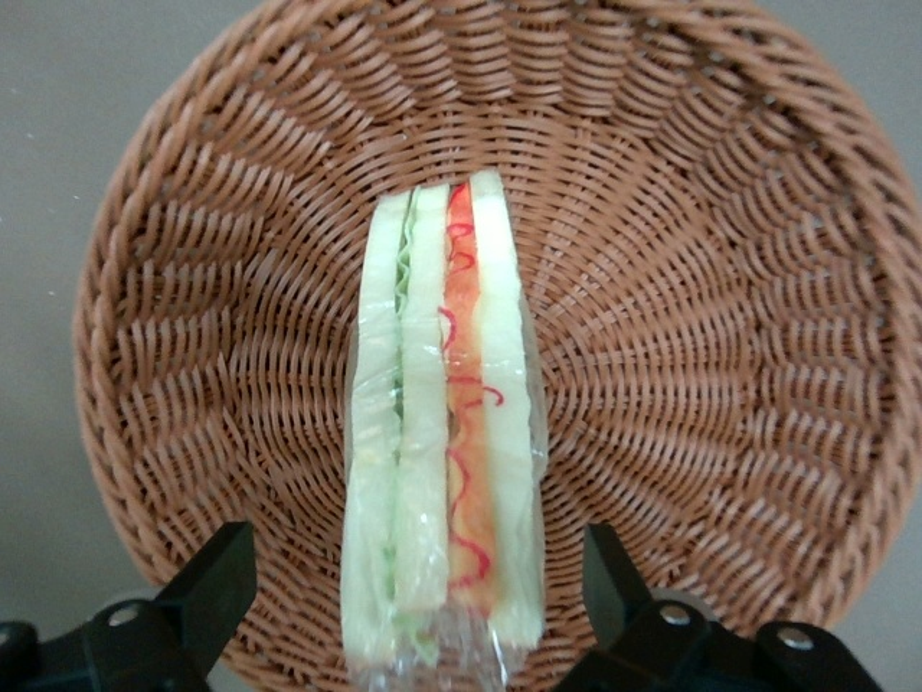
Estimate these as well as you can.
To be level with the basket near x=721, y=289, the gripper must still advance 7.0 centimeters.
Compared with the fingertips, the sandwich near x=444, y=434 sits off to the side by 0.7 centimeters right.
Compared with the fingertips, the basket near x=721, y=289 sits off to the side by 11.5 centimeters right.
To face the basket near x=721, y=289 head-on, the arm should shift in its camera frame up.
To line the gripper up with the sandwich near x=444, y=434 in its own frame, it must move 3.5 centimeters up.
